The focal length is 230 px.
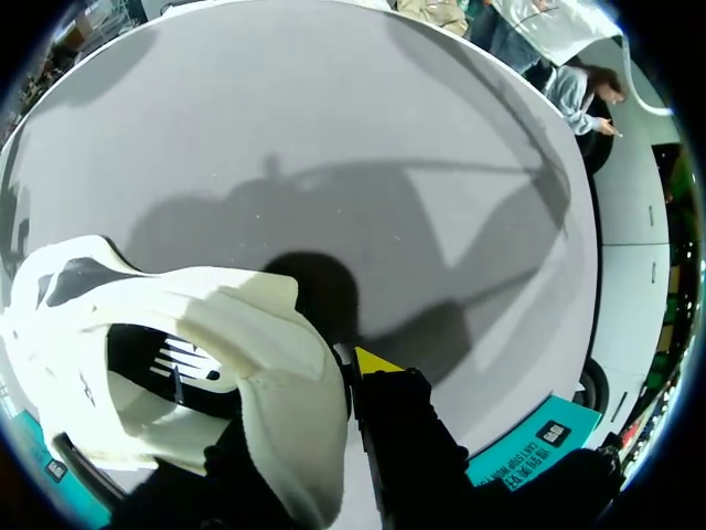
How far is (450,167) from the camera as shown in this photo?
179 millimetres

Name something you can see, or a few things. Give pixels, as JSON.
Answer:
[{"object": "heel wall", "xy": [282, 375]}]

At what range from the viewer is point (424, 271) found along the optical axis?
0.557 ft

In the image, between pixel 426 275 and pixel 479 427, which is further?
pixel 479 427

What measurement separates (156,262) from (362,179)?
0.16 meters

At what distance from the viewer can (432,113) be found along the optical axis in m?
0.18

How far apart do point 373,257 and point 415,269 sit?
3.5 cm

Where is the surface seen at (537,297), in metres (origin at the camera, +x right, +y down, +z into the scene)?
(0.242, 0.042, 0.219)

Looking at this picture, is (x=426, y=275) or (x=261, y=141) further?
(x=426, y=275)

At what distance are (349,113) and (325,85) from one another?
0.113 ft

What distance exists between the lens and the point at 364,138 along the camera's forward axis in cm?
15.8

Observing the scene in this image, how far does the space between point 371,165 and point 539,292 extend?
261 millimetres

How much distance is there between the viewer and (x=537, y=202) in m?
0.22

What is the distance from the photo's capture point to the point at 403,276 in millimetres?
165

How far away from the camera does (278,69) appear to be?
139mm

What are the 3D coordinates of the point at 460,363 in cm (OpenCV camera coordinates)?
(10.6, 9.1, 18.3)

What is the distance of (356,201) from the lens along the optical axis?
15.6 cm
